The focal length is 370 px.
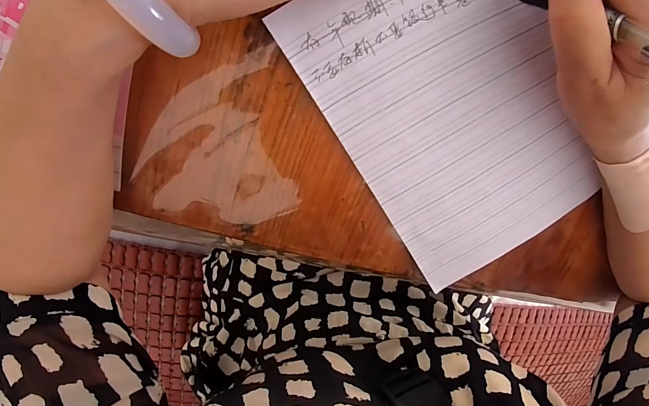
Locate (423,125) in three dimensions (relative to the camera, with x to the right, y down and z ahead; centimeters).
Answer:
(4.9, -3.9, 18.0)

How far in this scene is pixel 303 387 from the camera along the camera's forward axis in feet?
0.63

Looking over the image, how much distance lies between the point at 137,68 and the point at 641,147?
25.2 centimetres

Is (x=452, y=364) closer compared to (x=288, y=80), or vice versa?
(x=288, y=80)

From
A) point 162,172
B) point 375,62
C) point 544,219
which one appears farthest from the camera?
point 544,219

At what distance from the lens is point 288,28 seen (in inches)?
6.16

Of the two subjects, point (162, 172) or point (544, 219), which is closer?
point (162, 172)

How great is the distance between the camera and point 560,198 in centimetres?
20.5

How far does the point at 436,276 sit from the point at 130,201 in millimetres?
191

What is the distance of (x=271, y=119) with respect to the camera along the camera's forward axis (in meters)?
0.18

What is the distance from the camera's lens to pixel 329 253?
215mm

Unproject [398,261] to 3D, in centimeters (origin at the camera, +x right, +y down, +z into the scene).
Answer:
(4.5, 3.5, 22.1)

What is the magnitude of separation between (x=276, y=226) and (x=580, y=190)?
19.5cm

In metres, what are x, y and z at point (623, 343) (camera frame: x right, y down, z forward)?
(0.220, 0.103, 0.195)

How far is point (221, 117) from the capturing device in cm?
17.7

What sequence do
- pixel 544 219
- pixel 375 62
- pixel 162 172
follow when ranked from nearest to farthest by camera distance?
pixel 375 62 → pixel 162 172 → pixel 544 219

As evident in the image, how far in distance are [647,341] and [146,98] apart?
0.35m

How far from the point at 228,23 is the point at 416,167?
0.12m

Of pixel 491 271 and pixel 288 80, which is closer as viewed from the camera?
pixel 288 80

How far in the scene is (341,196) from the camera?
0.20 meters

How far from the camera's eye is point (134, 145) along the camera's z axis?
0.589 ft

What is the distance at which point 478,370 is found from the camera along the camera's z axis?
21.1 centimetres

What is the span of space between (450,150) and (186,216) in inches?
5.89
